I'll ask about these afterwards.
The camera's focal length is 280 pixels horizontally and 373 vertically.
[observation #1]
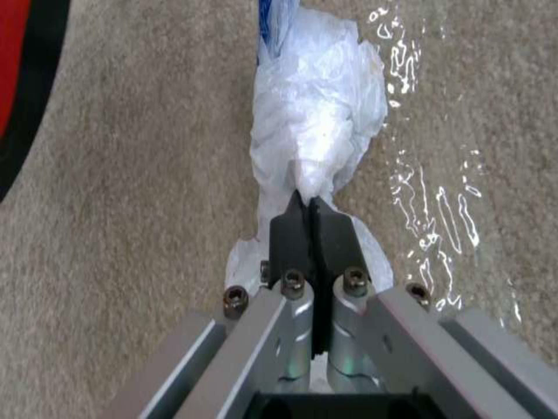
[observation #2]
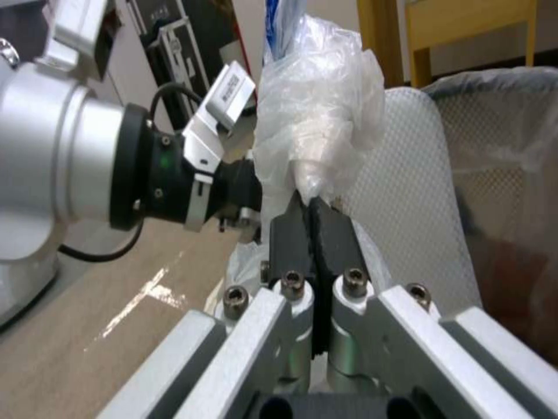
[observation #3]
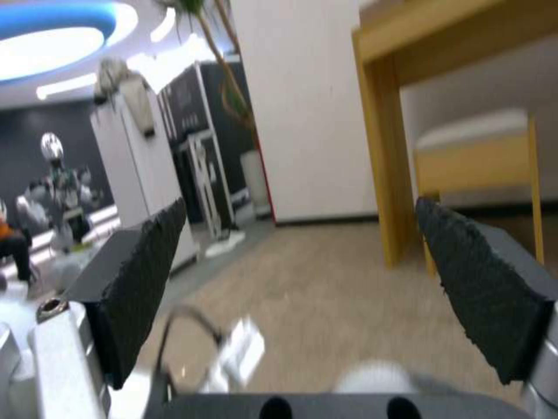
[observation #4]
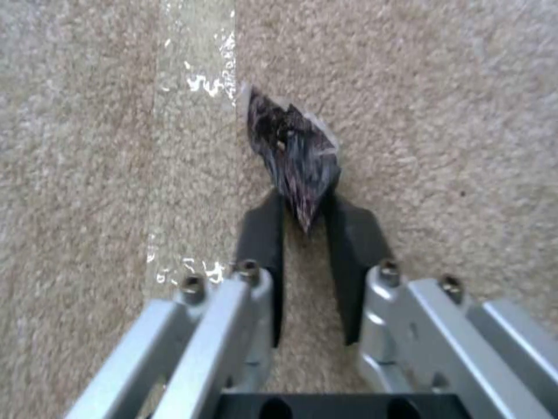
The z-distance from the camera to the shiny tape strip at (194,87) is 14.4 cm.
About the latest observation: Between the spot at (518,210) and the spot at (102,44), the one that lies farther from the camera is the spot at (102,44).
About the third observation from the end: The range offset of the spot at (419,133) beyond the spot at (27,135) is 7.2 cm.
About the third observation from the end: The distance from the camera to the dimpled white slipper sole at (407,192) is 23.6 cm.
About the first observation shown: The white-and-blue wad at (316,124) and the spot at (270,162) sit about 2.6 cm from each other.
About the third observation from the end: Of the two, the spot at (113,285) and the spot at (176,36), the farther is the spot at (176,36).
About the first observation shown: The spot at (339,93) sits 13.7 cm from the camera.
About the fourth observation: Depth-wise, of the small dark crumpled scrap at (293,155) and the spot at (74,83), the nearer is the small dark crumpled scrap at (293,155).
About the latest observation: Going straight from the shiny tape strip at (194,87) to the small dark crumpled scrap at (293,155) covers 6.4 cm.
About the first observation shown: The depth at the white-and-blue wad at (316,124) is 13.2 cm.
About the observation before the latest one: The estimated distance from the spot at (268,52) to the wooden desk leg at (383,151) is 115.6 cm.
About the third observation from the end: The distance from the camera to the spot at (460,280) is 24.2 cm.
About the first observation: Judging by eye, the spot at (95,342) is 17.5 cm from the camera.
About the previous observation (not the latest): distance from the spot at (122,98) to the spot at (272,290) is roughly 149.8 cm
